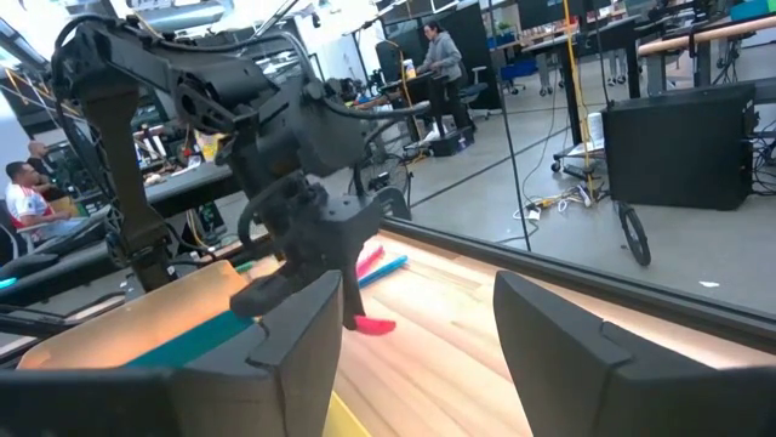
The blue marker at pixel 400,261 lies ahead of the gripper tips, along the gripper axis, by 40 cm.
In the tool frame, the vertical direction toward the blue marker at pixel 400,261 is down.
